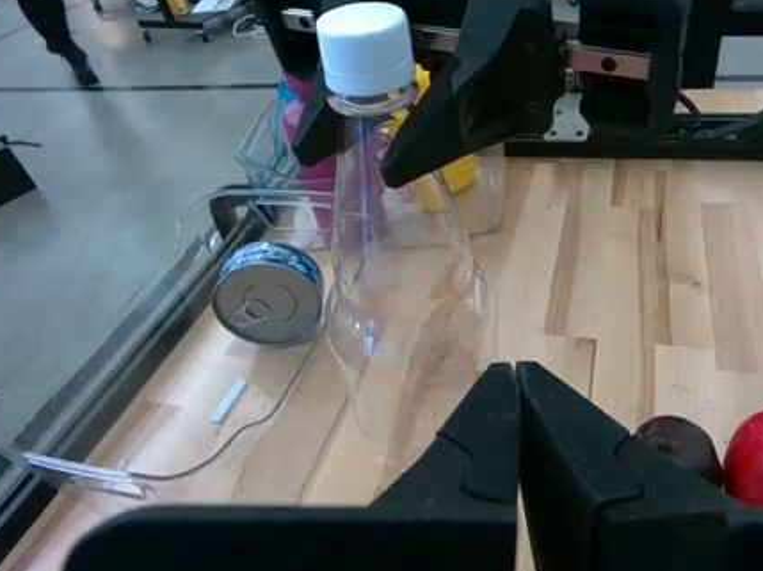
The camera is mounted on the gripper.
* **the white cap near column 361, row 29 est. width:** 3 centimetres.
